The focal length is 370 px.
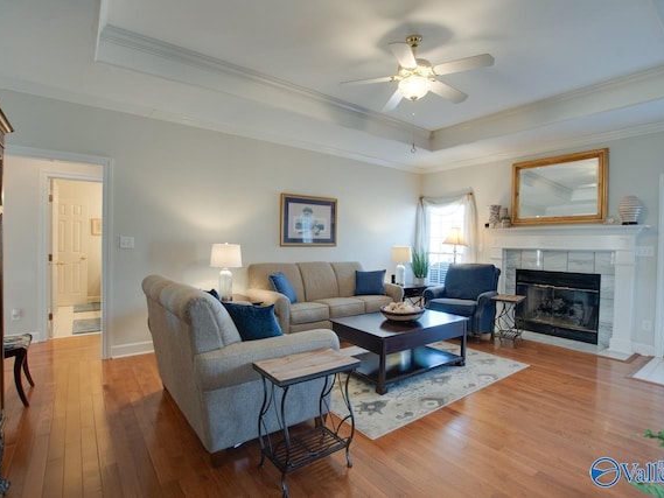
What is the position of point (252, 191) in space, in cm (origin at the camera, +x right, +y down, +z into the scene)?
(-103, -74, 473)

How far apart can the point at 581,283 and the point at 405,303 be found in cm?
265

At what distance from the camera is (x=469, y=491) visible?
1.88 metres

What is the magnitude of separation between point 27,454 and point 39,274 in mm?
2783

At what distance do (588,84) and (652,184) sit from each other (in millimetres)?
1466

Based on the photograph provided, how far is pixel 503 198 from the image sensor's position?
17.8 ft

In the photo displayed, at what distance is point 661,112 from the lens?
3751mm

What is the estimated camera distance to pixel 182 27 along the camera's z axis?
9.18 ft

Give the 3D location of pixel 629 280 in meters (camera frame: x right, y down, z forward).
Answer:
(3.43, 0.36, 4.24)

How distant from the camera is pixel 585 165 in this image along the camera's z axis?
4.64 meters

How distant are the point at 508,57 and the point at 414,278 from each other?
3979 mm

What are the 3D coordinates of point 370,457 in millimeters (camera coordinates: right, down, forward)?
(226, 1228, 2154)

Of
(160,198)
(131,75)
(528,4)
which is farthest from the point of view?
(160,198)

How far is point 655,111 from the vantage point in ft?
12.2

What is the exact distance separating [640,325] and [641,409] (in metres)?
1.85

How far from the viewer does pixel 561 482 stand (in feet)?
6.47

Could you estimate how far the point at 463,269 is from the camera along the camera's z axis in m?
5.17

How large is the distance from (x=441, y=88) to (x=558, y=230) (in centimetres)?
294

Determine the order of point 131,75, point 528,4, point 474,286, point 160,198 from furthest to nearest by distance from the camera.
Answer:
point 474,286 → point 160,198 → point 131,75 → point 528,4

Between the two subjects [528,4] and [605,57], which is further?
[605,57]

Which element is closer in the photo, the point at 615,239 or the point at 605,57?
the point at 605,57

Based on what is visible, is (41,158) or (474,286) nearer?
(41,158)

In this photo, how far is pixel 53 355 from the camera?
3859 mm
